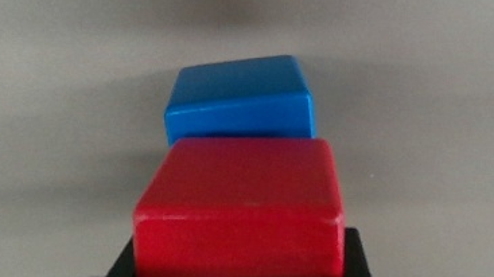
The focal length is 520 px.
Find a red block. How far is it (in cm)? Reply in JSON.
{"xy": [241, 217], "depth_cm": 12.5}
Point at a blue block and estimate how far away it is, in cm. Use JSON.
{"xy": [249, 97], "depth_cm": 18.0}
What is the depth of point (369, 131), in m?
0.233
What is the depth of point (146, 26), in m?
0.211
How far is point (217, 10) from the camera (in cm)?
21.2
